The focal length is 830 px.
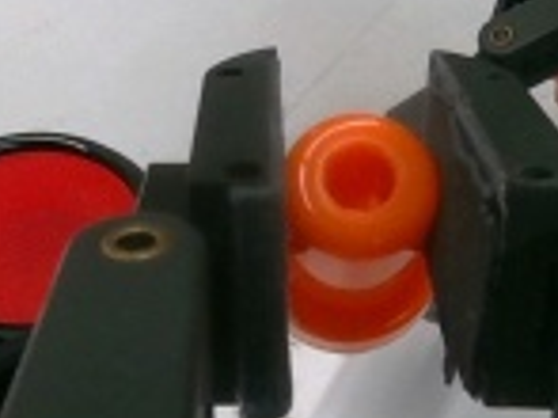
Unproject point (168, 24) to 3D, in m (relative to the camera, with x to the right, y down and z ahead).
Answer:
(-0.038, -0.064, 0.287)

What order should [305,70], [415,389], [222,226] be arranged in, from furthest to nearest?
[305,70]
[415,389]
[222,226]

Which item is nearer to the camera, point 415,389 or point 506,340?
point 506,340

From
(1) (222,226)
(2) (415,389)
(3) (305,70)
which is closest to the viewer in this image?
(1) (222,226)

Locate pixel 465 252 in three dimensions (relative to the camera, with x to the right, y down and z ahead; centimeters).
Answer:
(2.0, 0.5, 8.9)

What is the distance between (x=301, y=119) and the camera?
0.27m

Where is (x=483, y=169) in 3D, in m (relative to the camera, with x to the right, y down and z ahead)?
(0.021, -0.004, 0.085)

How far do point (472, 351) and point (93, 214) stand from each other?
0.15 m

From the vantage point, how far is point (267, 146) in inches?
3.34

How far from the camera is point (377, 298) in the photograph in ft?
0.34

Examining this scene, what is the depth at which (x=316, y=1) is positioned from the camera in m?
0.31

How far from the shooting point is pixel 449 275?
9.4cm

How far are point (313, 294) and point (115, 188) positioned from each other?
12.7 cm

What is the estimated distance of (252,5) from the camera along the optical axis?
0.984ft

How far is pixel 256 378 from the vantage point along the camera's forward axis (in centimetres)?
8.5

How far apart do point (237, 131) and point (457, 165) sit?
2.5 cm

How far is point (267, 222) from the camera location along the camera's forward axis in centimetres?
8.0

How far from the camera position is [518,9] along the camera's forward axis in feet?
0.58

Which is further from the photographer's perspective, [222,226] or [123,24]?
[123,24]

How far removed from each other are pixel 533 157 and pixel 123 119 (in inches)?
7.43

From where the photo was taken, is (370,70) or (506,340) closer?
(506,340)
